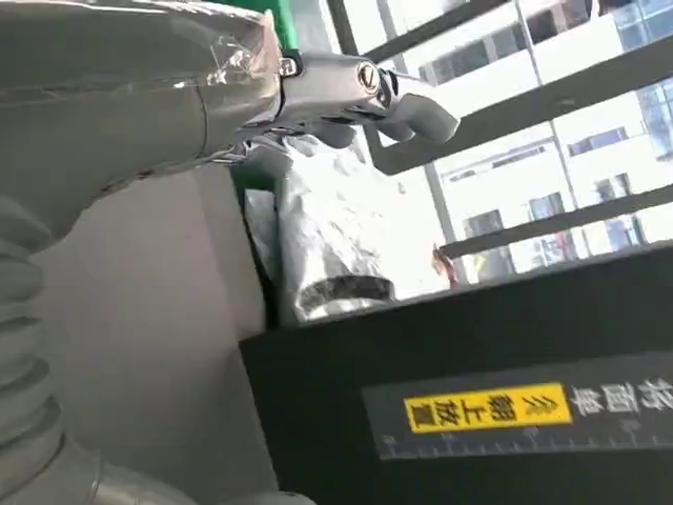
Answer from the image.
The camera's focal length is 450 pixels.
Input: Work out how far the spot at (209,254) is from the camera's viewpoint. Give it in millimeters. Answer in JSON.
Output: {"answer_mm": 324}
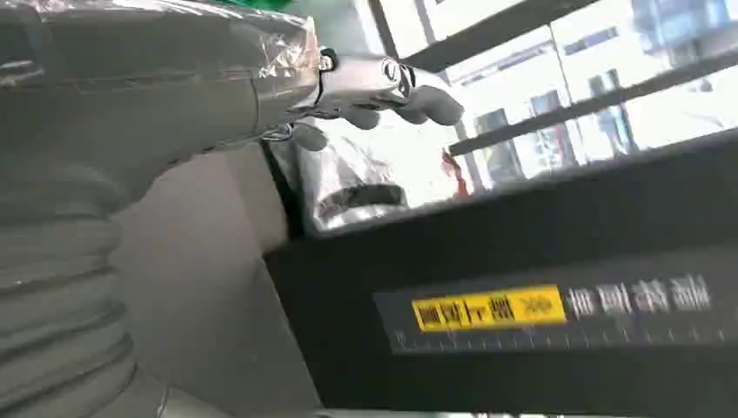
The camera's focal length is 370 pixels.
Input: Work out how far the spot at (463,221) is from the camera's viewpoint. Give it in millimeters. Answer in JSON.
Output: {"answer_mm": 216}
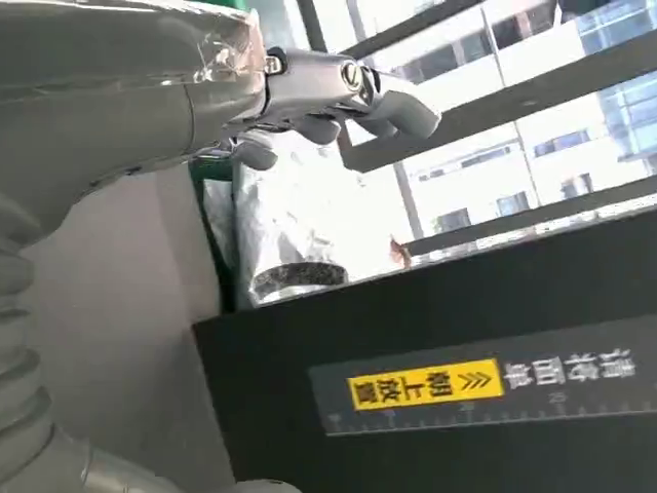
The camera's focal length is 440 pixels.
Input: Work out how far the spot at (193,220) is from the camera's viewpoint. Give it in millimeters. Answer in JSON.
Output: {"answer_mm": 359}
